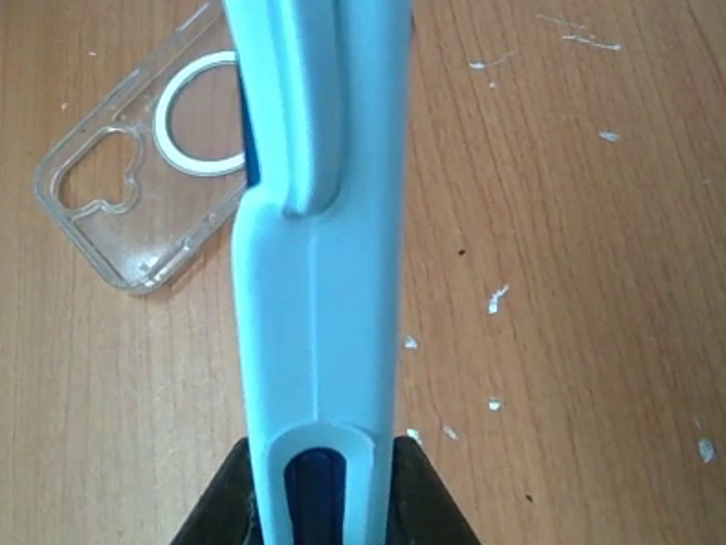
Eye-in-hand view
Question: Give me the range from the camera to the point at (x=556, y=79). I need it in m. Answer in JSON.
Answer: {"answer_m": 0.258}

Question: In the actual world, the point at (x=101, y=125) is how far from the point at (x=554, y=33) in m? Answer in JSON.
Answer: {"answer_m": 0.184}

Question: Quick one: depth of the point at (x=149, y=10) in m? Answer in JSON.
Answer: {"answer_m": 0.305}

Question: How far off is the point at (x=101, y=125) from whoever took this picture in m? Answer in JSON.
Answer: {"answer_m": 0.291}

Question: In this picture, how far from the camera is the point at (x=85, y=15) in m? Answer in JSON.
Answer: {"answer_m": 0.311}

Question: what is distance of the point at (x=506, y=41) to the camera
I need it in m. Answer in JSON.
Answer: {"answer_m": 0.266}

